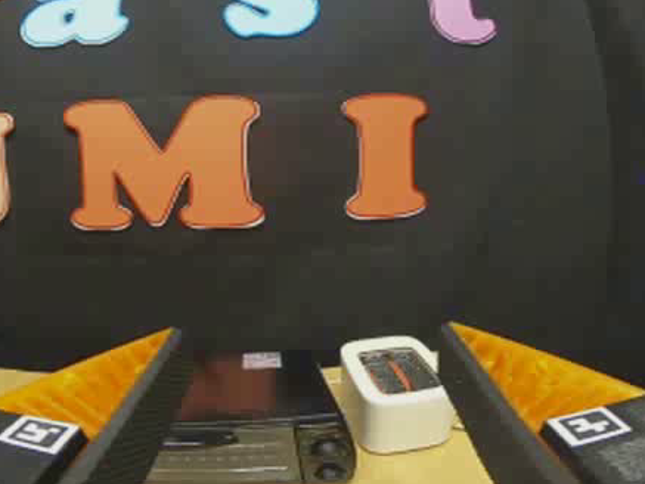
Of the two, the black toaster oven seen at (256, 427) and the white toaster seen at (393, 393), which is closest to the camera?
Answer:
black toaster oven
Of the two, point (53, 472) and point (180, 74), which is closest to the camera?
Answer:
point (53, 472)
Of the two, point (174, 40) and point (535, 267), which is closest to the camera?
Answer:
point (174, 40)
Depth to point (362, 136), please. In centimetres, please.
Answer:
90.5
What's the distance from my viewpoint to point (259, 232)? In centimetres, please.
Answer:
90.9
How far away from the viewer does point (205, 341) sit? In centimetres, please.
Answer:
93.2
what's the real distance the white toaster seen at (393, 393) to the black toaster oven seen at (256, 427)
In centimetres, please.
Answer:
20.3
